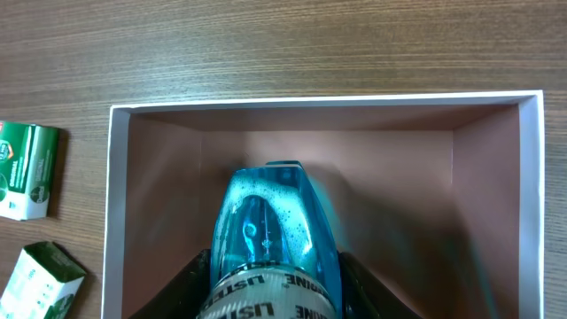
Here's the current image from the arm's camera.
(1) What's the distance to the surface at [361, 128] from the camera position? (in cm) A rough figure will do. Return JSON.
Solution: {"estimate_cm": 20}
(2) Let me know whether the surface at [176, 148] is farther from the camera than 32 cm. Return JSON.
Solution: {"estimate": false}
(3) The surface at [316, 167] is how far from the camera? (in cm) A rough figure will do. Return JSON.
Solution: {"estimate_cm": 21}
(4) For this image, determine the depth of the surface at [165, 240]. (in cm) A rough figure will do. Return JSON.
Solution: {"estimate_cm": 19}
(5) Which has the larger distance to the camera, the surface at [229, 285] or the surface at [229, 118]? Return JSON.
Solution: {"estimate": "surface at [229, 118]"}
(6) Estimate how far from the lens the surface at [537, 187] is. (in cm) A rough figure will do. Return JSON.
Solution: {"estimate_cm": 10}
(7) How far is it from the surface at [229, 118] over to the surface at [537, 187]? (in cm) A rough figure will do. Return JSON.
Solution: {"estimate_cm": 14}
